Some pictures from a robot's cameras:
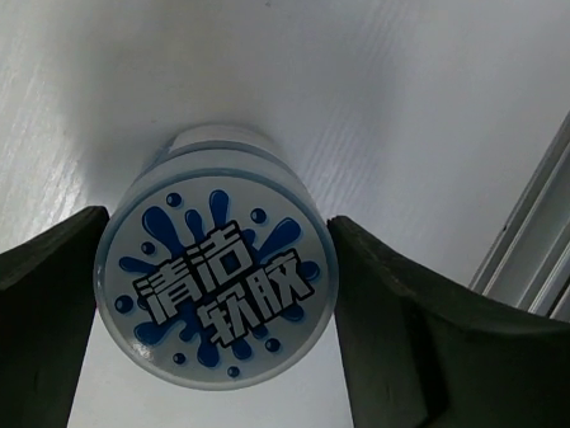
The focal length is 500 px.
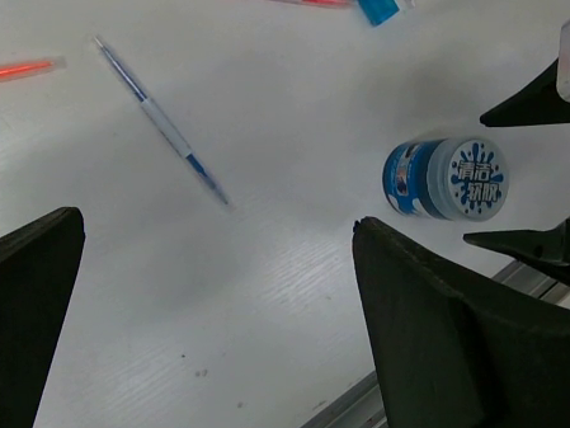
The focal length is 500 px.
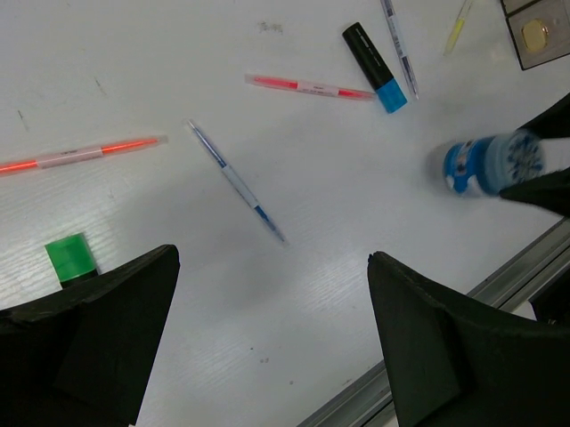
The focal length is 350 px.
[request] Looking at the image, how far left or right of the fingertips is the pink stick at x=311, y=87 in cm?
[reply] 3.1 cm right.
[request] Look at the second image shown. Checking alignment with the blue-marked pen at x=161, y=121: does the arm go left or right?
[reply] Left.
